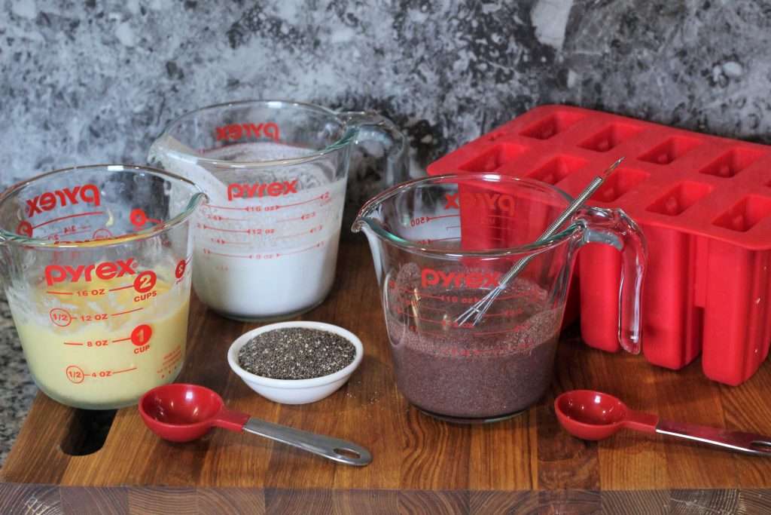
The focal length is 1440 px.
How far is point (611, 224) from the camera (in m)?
0.853
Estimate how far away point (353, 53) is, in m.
1.082
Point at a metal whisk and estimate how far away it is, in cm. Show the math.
Location: (526, 259)
Edges: (463, 323), (622, 156)
Apparent size = sqrt((622 - 463)**2 + (323 - 156)**2) = 231 px
Physical size ~ 13.8 cm
Depth = focal length * physical size / apparent size = 1440 * 13.8 / 231 = 86.0 cm
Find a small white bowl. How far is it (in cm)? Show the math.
Location: (295, 384)
Edges: (233, 371), (357, 366)
Apparent size = sqrt((357 - 233)**2 + (371 - 366)**2) = 124 px
Physical size ~ 7.8 cm
Depth = focal length * physical size / apparent size = 1440 * 7.8 / 124 = 90.6 cm
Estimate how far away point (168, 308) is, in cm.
90.8
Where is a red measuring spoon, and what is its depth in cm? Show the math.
Location: (213, 412)
Edges: (141, 403), (370, 455)
Apparent size = sqrt((370 - 141)**2 + (455 - 403)**2) = 235 px
Physical size ~ 14.4 cm
Depth = focal length * physical size / apparent size = 1440 * 14.4 / 235 = 88.2 cm
